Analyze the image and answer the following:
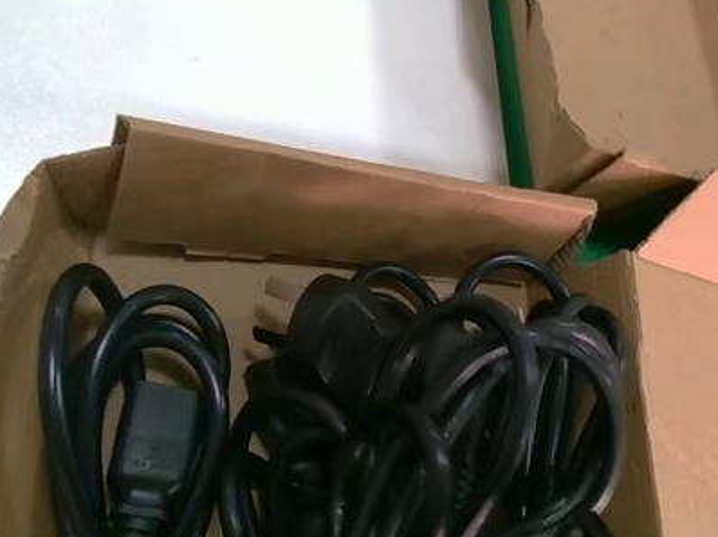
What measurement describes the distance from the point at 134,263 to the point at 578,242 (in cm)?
16.6

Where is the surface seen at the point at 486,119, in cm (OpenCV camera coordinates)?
(6.0, -7.0, 33.0)

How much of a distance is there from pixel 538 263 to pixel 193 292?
0.126m

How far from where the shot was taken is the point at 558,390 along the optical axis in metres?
0.232

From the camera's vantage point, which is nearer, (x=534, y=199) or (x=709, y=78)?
(x=534, y=199)

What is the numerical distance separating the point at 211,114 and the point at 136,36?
0.042 m

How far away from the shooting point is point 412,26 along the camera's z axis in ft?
1.089

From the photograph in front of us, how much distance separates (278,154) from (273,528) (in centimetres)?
11.1

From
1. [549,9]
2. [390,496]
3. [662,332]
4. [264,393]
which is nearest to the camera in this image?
[390,496]

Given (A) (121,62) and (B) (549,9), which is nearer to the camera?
(A) (121,62)

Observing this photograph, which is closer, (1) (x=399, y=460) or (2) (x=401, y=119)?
(1) (x=399, y=460)

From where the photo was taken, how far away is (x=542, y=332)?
219 millimetres

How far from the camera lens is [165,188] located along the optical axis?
0.221m

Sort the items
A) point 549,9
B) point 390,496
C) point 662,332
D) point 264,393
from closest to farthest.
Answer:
1. point 390,496
2. point 264,393
3. point 662,332
4. point 549,9

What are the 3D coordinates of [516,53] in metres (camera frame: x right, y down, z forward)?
(0.072, -0.099, 0.320)

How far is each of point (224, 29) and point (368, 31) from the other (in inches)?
2.60

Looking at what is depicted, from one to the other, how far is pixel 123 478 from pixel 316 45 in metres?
0.194

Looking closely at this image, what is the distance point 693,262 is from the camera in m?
0.289

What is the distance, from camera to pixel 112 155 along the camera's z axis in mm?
206

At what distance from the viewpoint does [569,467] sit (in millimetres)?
221

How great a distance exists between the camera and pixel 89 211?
229 mm

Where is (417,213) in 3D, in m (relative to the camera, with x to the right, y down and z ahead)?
(0.021, -0.019, 0.246)

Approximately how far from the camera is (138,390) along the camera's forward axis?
21.7 centimetres
